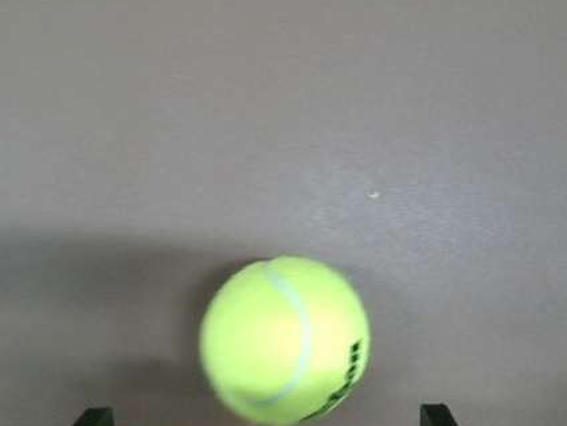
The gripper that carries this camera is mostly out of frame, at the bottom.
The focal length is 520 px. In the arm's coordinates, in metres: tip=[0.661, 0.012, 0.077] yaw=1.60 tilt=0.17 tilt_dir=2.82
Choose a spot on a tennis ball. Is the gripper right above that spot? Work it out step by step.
Tennis ball: at (286, 324)
Going straight down, the gripper lands at: (268, 394)
Offset right in the image ≈ 0.008 m
Offset up in the image ≈ 0.026 m
Image right, in the arm's axes = (cos(yaw), sin(yaw)) = (cos(1.60), sin(1.60)) = (-0.029, 1.000)
Image up, in the arm's axes = (-sin(yaw), cos(yaw)) = (-1.000, -0.029)
Move = offset right · image right + offset up · image up = 0.008 · (-0.029, 1.000) + 0.026 · (-1.000, -0.029) = (-0.026, 0.007) m
New position = tip + move = (0.661, 0.012) + (-0.026, 0.007) = (0.635, 0.019) m
Distance to move = √((-0.026)² + 0.007²) = 0.027 m
Lined up (within 0.02 m)? 0.027 ≥ 0.02, so no
